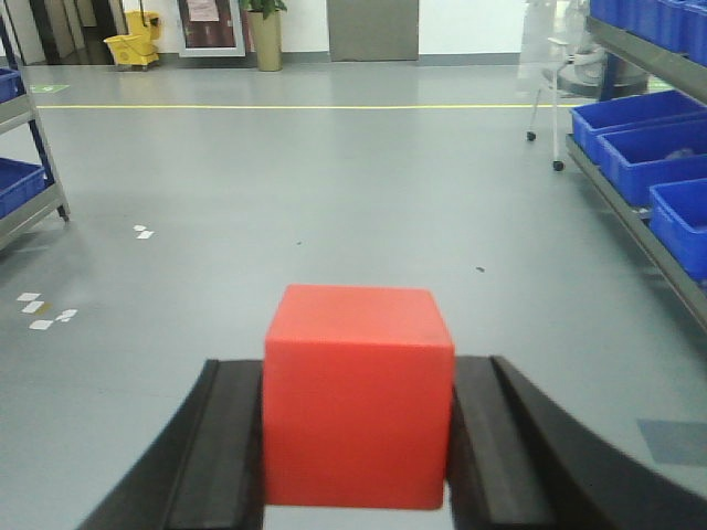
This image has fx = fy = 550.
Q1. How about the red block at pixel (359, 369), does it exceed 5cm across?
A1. No

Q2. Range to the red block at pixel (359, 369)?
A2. 10cm

